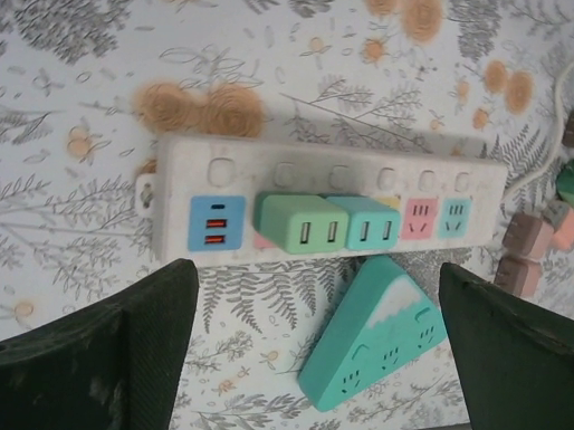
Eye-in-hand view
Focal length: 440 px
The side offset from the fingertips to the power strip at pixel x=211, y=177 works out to 0.060 m left.
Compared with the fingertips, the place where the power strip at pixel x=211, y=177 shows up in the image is higher.
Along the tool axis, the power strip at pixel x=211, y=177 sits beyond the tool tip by 0.095 m.
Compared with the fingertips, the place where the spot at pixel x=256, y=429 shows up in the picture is lower.
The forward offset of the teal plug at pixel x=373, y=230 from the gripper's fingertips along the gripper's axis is 0.083 m.
